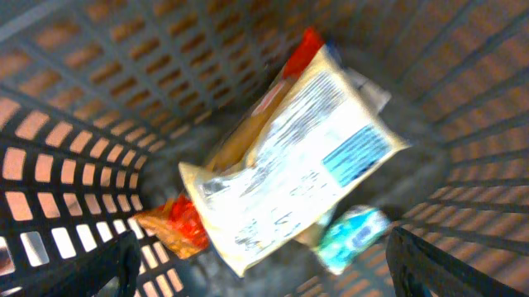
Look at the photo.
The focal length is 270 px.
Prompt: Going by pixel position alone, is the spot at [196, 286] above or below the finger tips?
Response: Below

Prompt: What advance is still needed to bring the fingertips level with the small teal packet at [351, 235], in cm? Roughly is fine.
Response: About 13 cm

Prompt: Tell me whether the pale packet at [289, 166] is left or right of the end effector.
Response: Right

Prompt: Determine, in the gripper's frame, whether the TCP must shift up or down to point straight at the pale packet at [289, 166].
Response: Down

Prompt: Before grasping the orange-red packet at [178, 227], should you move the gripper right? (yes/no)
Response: No

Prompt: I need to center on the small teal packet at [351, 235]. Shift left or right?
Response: Right

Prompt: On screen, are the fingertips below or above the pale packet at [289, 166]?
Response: Below

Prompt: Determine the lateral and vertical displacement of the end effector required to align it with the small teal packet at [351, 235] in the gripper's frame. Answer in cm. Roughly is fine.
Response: 9 cm to the right; 12 cm down

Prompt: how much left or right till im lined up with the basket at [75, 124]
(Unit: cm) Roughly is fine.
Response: 17 cm to the left

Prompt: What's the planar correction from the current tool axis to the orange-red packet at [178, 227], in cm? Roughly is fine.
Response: 9 cm to the left; 12 cm down

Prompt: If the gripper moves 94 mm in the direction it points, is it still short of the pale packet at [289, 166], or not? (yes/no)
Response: Yes

